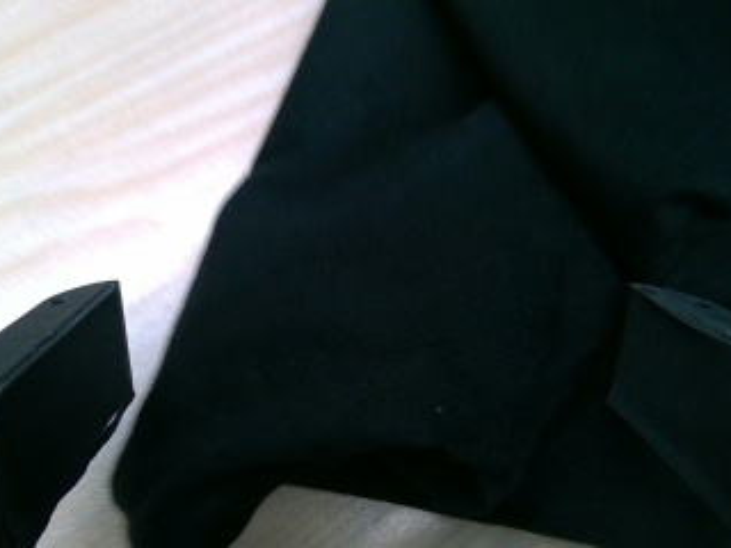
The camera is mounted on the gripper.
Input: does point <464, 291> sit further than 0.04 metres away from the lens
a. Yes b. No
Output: a
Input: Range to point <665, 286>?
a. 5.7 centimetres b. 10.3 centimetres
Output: b
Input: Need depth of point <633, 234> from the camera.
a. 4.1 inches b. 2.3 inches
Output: a
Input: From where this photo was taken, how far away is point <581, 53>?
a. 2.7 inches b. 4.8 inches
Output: b
